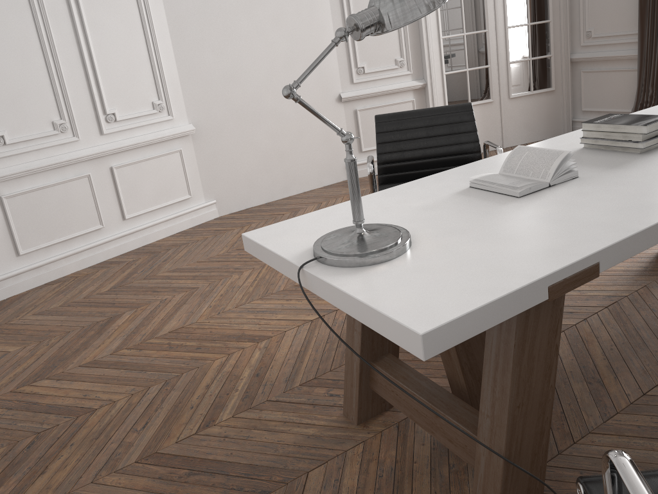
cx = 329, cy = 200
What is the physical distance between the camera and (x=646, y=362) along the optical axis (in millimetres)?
2105

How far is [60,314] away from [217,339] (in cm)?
117

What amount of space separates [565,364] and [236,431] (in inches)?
49.5

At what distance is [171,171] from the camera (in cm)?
449

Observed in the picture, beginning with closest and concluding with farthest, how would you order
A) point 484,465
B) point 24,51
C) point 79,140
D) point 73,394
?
point 484,465
point 73,394
point 24,51
point 79,140

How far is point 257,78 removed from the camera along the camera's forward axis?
4.82m

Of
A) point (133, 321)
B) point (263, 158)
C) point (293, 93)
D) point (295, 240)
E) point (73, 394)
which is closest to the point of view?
point (293, 93)

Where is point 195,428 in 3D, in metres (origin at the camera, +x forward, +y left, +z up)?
(2.11, 0.50, -0.85)

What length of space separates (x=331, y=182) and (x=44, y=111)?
8.27 ft

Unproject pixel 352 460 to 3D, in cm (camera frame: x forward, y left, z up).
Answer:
(184, -8, -84)

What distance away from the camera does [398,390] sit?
1.85 metres

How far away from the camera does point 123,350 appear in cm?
278

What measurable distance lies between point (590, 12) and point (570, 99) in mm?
848

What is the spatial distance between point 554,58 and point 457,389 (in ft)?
15.5

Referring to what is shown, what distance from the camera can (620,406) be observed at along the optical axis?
6.24 feet

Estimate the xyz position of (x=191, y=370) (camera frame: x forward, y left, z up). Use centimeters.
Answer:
(251, 61, -75)

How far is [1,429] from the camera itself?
2283mm

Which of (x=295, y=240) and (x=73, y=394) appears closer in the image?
(x=295, y=240)

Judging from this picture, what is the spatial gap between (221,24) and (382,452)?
3687 mm

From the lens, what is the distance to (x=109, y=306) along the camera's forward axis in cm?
333

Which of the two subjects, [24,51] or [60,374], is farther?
[24,51]

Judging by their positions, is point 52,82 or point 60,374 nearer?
point 60,374

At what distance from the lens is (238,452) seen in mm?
1951
